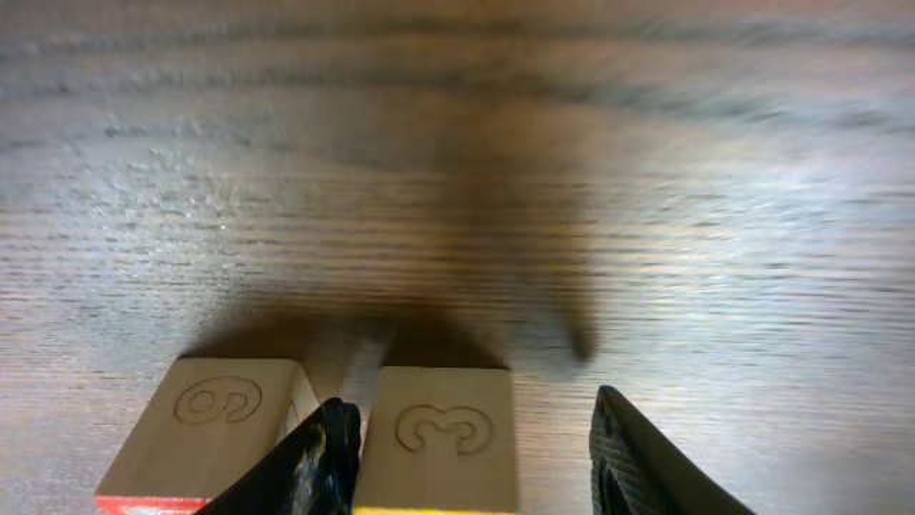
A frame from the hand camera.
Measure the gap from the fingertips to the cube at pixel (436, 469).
Close to 1.3 cm.
